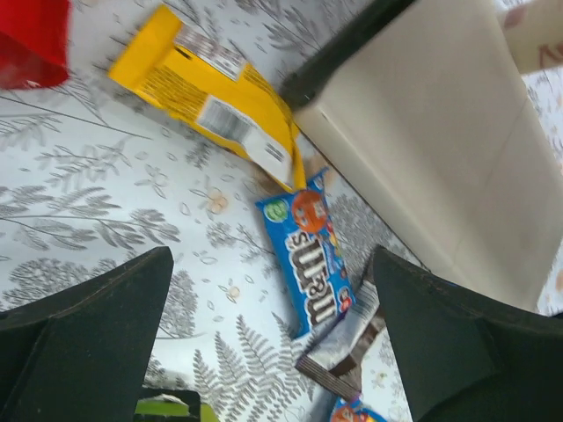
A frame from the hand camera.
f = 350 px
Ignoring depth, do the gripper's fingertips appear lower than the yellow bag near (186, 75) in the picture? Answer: Yes.
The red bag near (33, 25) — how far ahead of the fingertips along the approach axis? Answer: It's 5.5 centimetres.
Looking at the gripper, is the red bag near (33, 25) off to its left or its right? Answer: Hmm, left.
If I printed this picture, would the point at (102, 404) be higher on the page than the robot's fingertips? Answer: No.
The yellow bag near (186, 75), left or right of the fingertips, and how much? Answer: Estimate: 4.9 centimetres left.
